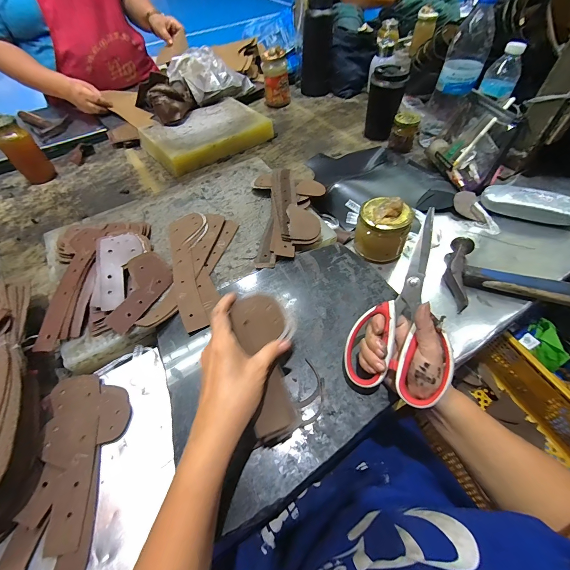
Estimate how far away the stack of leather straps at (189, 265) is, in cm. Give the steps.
Edge pixels: (224, 217), (185, 329)
Physical span ≈ 19.3 cm
Apparent span = sqrt((224 - 185)^2 + (329 - 217)^2) = 119 px
Focal length ≈ 290 px
Distance = focal length * physical span / apparent span = 290 * 19.3 / 119 = 47.0 cm
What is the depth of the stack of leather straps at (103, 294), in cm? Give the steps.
Edge pixels: (149, 225), (34, 351)
Physical span ≈ 26.4 cm
Apparent span = sqrt((149 - 34)^2 + (351 - 225)^2) = 171 px
Distance = focal length * physical span / apparent span = 290 * 26.4 / 171 = 44.8 cm
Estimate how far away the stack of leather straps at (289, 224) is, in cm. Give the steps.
Edge pixels: (273, 170), (273, 266)
Physical span ≈ 17.3 cm
Apparent span = 266 - 170 = 96 px
Distance = focal length * physical span / apparent span = 290 * 17.3 / 96 = 52.3 cm
